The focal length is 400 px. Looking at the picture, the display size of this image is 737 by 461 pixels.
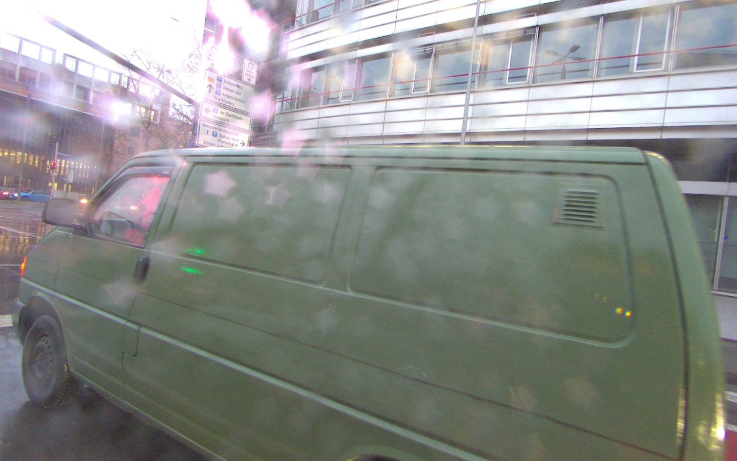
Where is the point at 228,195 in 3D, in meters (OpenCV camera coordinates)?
(-0.74, -0.18, 2.11)

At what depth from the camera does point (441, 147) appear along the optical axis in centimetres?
165

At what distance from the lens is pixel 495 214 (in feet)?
4.21

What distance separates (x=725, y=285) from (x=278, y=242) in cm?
148

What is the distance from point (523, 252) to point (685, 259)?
0.47m

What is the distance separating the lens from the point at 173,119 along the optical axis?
596 inches

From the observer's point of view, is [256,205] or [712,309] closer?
[712,309]

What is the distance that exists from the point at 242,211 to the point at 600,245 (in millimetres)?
1576

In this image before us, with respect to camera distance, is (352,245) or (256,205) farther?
(256,205)

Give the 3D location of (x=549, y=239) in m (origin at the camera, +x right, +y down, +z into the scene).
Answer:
(0.54, 0.03, 1.21)

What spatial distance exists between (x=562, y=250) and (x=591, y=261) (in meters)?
0.08

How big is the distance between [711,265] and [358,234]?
1.15 meters

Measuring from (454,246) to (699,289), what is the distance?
0.65 m

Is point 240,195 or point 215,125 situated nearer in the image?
point 240,195

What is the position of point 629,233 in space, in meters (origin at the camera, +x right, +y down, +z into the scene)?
(0.75, 0.01, 1.16)

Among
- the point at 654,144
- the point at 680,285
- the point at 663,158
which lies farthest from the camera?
the point at 663,158

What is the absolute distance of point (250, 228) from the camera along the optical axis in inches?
77.8

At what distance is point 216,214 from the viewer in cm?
210

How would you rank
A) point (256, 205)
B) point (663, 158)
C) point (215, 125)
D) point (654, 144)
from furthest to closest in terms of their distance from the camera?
1. point (215, 125)
2. point (256, 205)
3. point (663, 158)
4. point (654, 144)

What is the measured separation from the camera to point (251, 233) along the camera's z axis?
1950 mm

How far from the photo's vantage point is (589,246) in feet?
3.85

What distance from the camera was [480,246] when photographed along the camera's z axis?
4.14ft

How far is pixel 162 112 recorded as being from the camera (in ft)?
49.2
